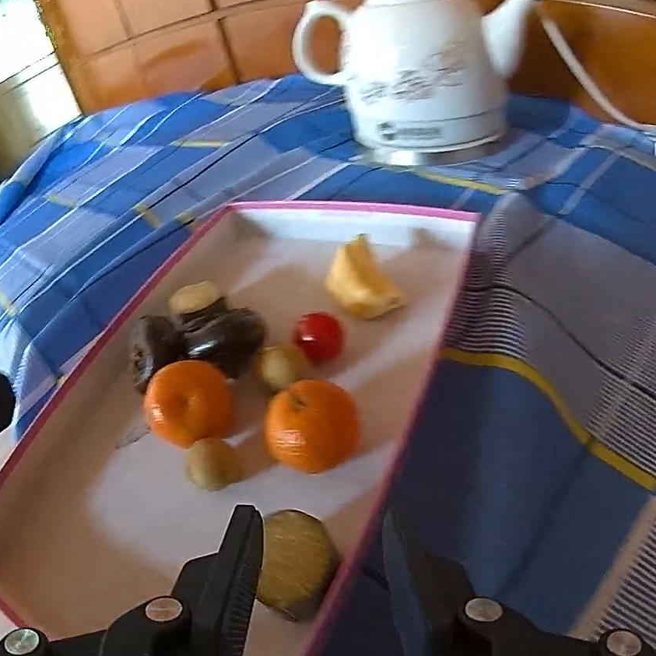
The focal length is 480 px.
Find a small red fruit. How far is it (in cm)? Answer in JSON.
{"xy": [319, 336], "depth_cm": 23.7}
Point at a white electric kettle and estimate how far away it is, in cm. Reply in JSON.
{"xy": [422, 74], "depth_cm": 31.8}
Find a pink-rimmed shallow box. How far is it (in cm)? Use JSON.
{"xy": [380, 408], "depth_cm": 22.4}
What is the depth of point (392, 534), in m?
0.11
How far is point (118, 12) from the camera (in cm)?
79.0
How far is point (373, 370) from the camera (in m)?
0.24
